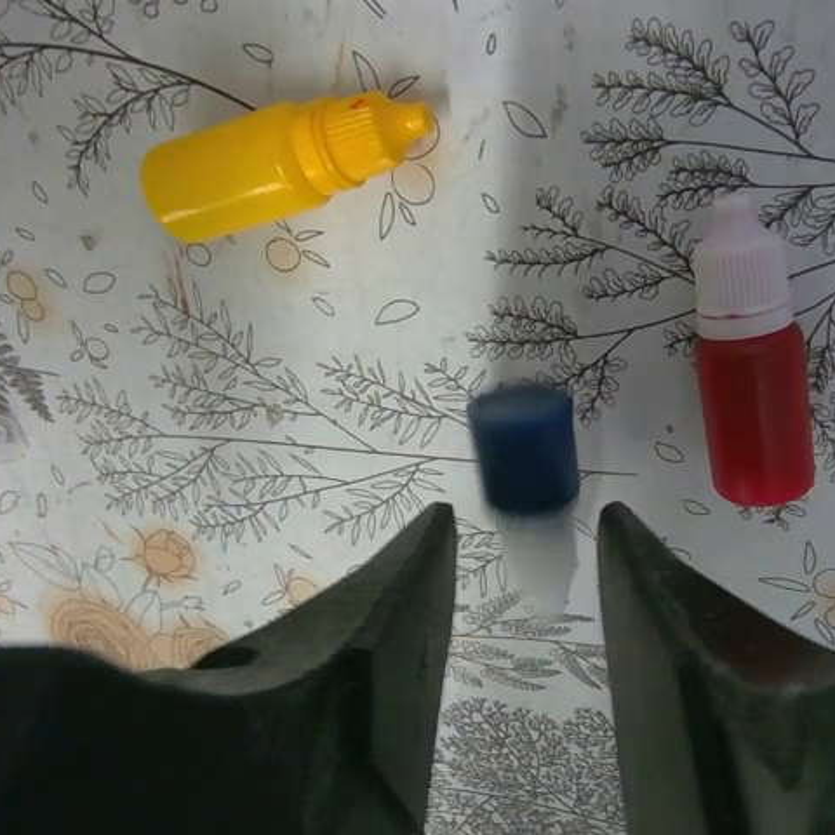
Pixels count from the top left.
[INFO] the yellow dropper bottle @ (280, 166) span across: 2.0 cm
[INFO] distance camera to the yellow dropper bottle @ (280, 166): 14.3 cm
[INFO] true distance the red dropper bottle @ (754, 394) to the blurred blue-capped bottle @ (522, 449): 4.8 cm
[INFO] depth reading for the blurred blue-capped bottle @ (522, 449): 15.7 cm
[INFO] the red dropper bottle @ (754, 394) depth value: 14.1 cm
